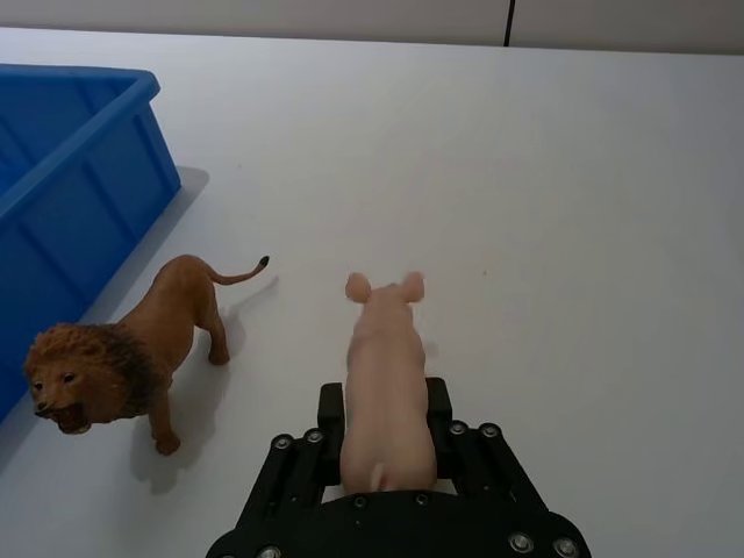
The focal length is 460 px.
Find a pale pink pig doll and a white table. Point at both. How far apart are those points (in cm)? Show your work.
Pale pink pig doll: at (383, 372), depth ≈ 16.0 cm
White table: at (581, 209), depth ≈ 27.4 cm
Difference across the image ≈ 14.4 cm
Depth difference = 27.4 − 16.0 = 11.4 cm
Distance = √(difference across the image² + depth difference²) = √(14.4² + 11.4²) = 18.4 cm
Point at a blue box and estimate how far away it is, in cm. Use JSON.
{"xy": [70, 174], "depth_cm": 21.4}
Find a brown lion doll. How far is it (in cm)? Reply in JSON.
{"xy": [131, 347], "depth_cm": 15.1}
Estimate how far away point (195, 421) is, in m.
0.196
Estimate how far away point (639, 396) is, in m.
0.193
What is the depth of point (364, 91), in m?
0.385
